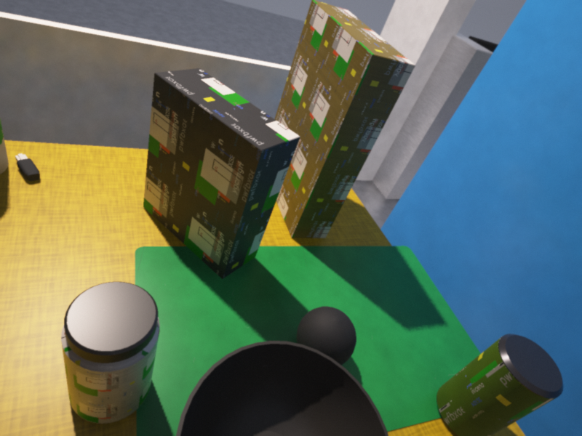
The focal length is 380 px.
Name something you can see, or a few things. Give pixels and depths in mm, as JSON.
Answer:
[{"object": "can", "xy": [499, 387], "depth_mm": 365}, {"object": "plug", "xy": [28, 168], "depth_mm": 498}, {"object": "jar", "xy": [110, 350], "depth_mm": 255}, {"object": "box", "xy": [213, 167], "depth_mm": 408}]

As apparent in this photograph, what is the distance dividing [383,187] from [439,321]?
66.87 inches

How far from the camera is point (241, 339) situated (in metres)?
0.42

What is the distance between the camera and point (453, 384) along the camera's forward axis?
0.42m

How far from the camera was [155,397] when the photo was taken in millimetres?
353

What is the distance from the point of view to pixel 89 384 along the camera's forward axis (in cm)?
27.4

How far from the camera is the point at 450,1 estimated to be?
5.314 feet

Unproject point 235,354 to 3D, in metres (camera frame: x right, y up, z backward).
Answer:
(-0.048, -0.118, -0.327)

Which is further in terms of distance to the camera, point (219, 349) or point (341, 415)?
point (219, 349)

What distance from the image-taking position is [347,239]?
620mm

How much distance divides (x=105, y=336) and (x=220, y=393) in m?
0.13

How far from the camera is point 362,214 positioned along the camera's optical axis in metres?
0.69

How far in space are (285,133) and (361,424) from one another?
0.950 ft

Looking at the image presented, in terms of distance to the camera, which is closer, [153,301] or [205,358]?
[153,301]

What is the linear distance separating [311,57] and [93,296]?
41.8 centimetres

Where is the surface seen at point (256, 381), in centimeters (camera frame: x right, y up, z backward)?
(-3.3, -15.6, -36.1)

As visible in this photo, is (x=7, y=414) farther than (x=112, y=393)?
Yes

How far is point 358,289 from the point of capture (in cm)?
54.0
